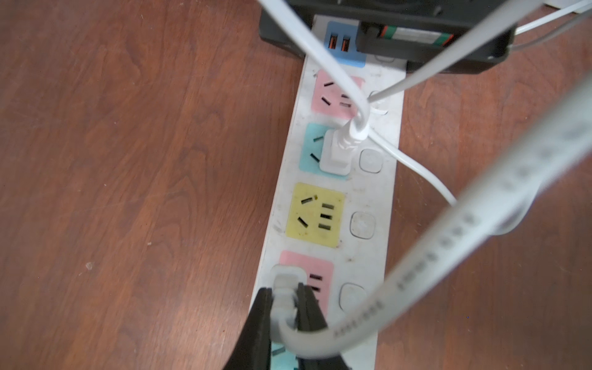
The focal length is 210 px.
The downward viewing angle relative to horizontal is 78°.
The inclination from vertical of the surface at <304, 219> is 84°.
